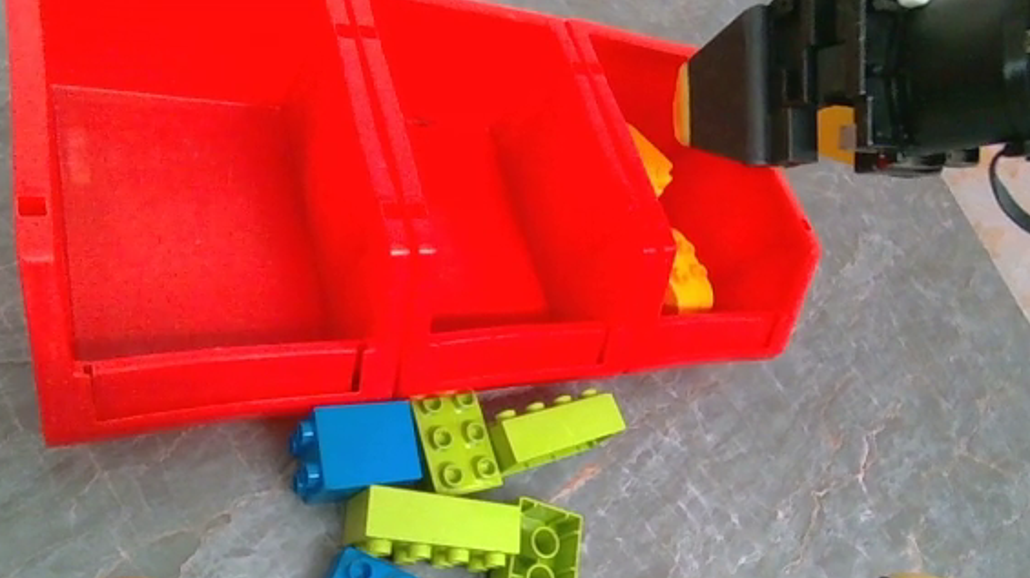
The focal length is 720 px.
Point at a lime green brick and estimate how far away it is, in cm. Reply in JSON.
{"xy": [405, 527], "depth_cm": 26.6}
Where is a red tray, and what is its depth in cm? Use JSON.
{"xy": [307, 186], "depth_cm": 32.9}
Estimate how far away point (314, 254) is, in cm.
32.6
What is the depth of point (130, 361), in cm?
23.0
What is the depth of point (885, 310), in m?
0.54
